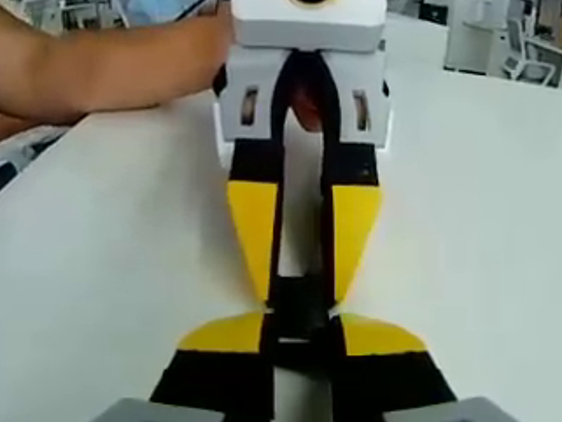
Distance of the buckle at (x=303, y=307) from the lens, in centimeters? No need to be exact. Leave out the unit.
14
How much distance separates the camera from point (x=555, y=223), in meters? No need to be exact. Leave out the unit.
0.20
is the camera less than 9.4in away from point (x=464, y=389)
yes
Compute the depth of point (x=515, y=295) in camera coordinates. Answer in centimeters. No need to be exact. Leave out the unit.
15
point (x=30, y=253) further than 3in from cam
yes
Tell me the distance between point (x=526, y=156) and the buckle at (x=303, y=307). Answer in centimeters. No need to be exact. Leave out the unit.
28
